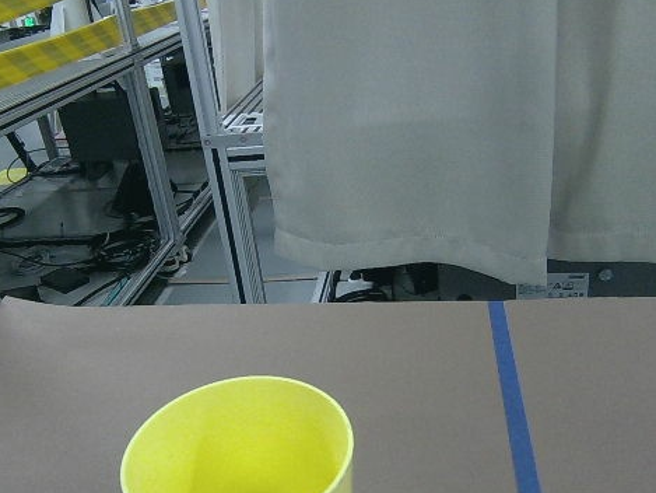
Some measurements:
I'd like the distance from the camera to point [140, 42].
2217 mm from the camera.

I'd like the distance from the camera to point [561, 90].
897 mm from the camera.

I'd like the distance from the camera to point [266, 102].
977 mm from the camera.

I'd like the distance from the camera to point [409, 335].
433 mm from the camera.

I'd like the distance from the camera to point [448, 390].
376 mm from the camera.

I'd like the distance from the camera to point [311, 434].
240 mm from the camera.

